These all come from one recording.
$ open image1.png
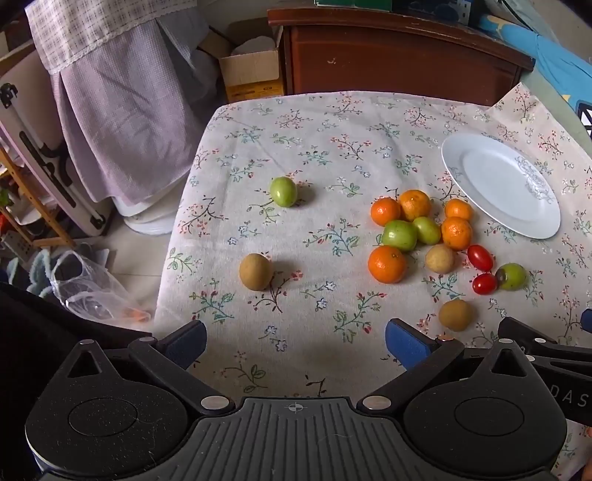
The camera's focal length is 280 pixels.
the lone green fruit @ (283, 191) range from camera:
27.0cm
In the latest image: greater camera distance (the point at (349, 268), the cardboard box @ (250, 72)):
The cardboard box @ (250, 72)
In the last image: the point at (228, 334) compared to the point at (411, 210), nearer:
The point at (228, 334)
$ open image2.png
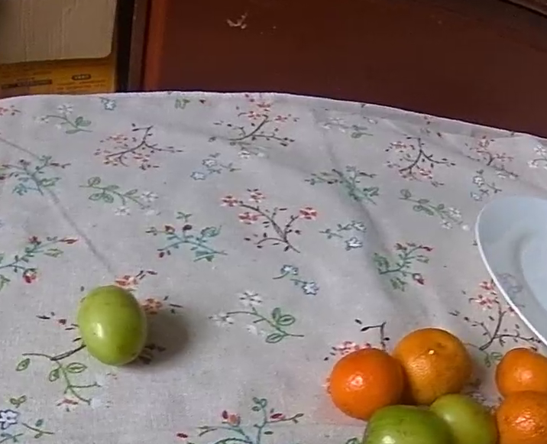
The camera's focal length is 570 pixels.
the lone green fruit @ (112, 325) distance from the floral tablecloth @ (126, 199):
12.3cm
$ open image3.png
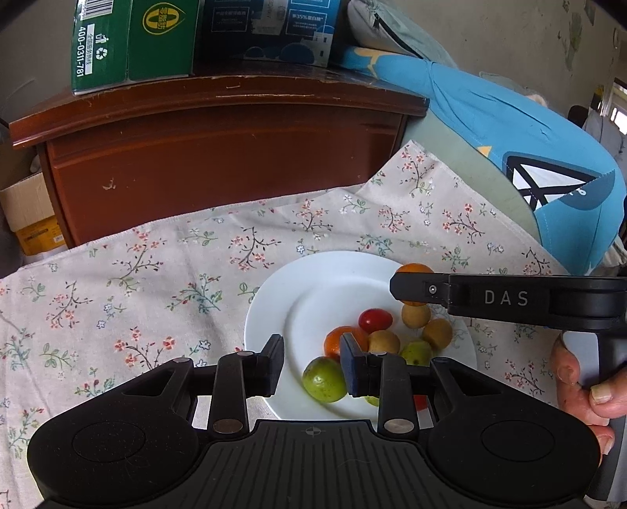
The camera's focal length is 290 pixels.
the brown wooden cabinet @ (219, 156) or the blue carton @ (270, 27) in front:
The brown wooden cabinet
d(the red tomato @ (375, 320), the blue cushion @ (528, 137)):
26.7cm
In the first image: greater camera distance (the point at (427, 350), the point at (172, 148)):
The point at (172, 148)
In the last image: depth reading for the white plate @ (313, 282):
27.4cm
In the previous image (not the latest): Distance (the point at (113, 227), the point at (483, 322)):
20.5cm
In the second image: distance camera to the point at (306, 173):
37.5cm
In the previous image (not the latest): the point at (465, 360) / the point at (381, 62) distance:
29.3cm
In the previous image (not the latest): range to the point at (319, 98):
45.8cm
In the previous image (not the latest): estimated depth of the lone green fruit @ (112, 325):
21.1cm
